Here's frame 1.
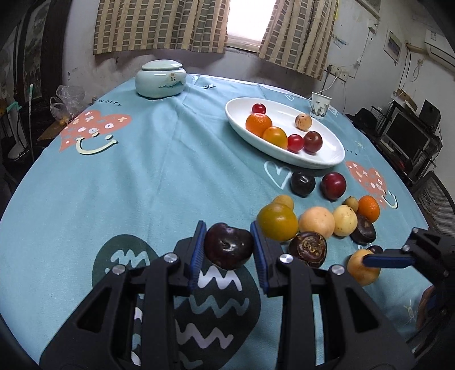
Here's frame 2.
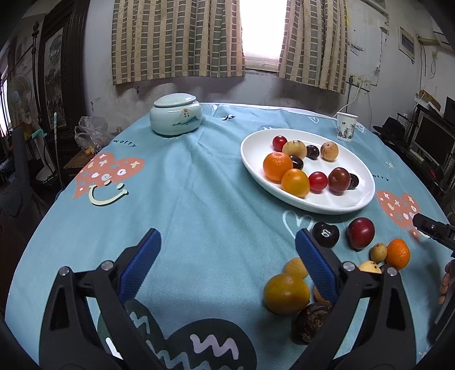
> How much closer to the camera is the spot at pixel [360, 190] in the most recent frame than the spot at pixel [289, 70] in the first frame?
726 mm
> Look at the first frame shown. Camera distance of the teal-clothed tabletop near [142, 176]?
186 mm
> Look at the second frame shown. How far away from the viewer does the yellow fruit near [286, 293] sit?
111 mm
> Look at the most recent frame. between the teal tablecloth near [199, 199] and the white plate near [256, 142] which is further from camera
The white plate
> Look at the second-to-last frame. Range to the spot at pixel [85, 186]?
155 mm
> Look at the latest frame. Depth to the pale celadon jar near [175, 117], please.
364 mm
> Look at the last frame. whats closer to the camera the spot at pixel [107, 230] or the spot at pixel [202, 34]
The spot at pixel [107, 230]
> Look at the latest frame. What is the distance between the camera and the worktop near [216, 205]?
225 mm
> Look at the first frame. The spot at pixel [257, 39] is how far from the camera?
839 mm
